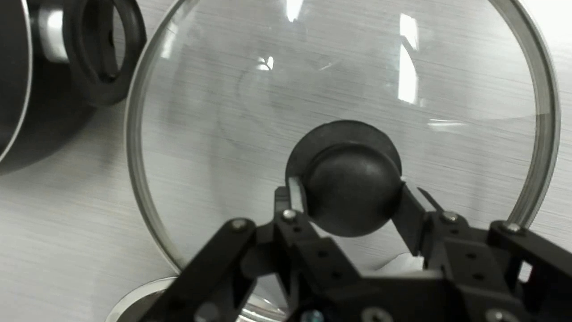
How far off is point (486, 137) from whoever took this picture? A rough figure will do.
That's 263 mm.
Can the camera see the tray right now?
nope
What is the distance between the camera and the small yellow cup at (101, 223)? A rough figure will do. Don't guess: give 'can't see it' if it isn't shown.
can't see it
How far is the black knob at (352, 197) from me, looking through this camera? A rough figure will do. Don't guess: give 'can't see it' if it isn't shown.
About 144 mm.
